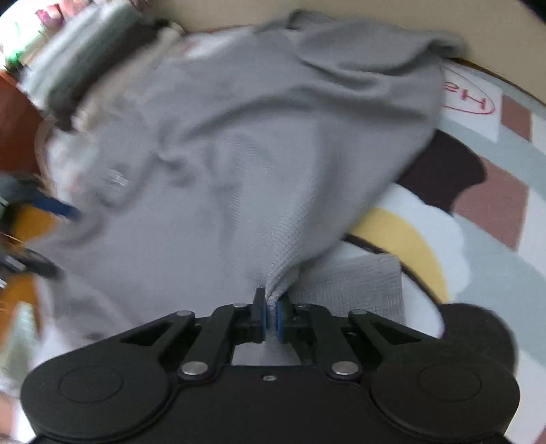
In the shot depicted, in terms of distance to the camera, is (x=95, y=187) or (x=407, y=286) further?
(x=95, y=187)

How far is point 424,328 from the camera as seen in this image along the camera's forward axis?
0.136 m

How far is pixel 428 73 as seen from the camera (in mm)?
191

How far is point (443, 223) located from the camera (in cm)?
15.7

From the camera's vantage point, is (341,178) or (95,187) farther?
(95,187)

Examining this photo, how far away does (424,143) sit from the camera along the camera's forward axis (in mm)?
179

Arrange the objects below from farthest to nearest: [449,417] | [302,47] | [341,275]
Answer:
1. [302,47]
2. [341,275]
3. [449,417]

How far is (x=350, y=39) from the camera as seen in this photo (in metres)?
0.236

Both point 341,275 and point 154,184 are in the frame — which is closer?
point 341,275

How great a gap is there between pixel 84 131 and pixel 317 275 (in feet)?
1.975

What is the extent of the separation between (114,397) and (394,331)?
3.35 inches

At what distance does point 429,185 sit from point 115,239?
29.8cm

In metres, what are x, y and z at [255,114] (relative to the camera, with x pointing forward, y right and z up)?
(0.231, -0.013, 0.122)

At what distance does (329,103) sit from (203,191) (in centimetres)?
13.5

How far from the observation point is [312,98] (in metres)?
0.204

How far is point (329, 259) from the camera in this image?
0.152 m

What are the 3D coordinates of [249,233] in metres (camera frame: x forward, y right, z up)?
(0.176, -0.014, 0.004)

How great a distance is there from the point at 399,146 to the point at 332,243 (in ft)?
0.342

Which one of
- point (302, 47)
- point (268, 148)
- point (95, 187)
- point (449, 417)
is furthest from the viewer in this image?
point (95, 187)

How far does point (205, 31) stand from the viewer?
45.2 centimetres

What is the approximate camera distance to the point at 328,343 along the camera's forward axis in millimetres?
69

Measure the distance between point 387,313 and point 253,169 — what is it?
14.2cm

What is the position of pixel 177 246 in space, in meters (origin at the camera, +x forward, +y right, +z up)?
(0.204, -0.076, -0.006)
